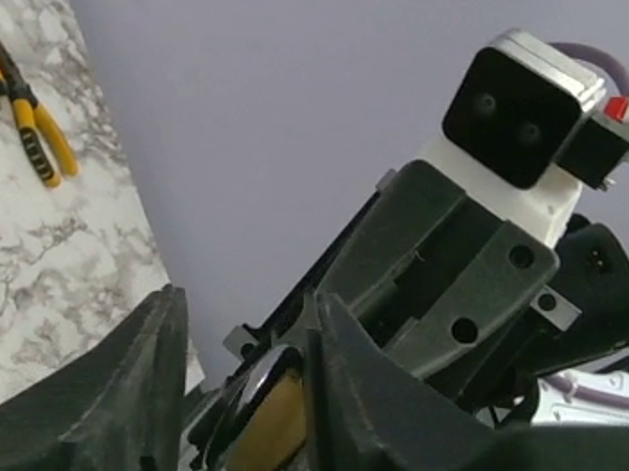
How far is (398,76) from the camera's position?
0.80 meters

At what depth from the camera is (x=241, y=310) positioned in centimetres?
85.6

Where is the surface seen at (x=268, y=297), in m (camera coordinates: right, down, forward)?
(-0.056, 0.074, 0.849)

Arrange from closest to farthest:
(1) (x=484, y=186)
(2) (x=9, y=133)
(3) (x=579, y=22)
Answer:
(1) (x=484, y=186) → (2) (x=9, y=133) → (3) (x=579, y=22)

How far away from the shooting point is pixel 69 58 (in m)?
0.77

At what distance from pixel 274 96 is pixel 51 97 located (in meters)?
0.26

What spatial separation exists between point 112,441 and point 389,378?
38 millimetres

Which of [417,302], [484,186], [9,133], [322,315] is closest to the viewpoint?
[322,315]

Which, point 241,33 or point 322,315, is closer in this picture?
point 322,315

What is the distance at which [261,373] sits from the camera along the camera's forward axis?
17.1cm

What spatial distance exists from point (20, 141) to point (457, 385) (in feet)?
1.71

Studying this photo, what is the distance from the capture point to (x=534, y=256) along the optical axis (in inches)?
8.83

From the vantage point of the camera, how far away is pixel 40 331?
55.4cm

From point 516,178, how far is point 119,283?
53.7 centimetres

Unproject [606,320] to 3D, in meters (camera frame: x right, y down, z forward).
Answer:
(0.121, 0.035, 0.299)

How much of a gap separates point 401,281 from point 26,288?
0.42 m

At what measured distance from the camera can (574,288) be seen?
0.969ft

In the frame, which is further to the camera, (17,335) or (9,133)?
(9,133)

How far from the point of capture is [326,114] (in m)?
0.82

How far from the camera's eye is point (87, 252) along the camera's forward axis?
0.67 m

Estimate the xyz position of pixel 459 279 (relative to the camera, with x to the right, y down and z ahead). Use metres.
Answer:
(0.043, 0.013, 0.216)

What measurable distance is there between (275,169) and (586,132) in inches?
24.19

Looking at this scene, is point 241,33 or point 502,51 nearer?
point 502,51
